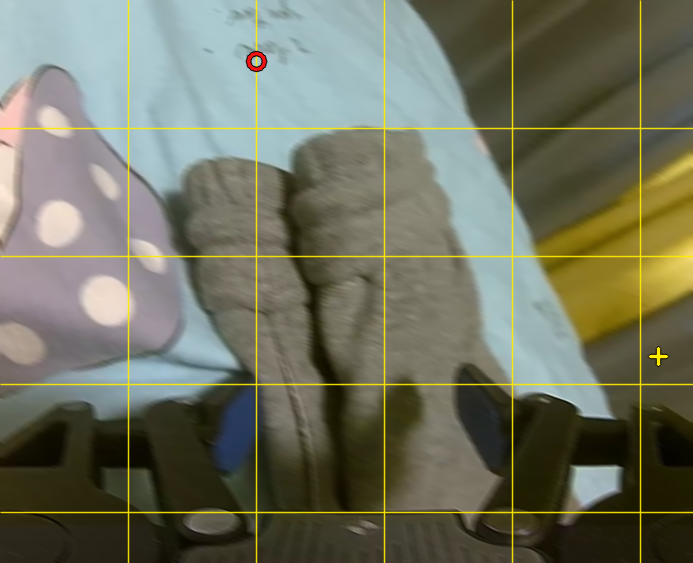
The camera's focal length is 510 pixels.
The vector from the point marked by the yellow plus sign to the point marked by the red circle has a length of 50.9 inches.
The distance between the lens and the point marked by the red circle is 13.4 inches.
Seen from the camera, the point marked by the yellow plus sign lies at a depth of 46.6 inches.
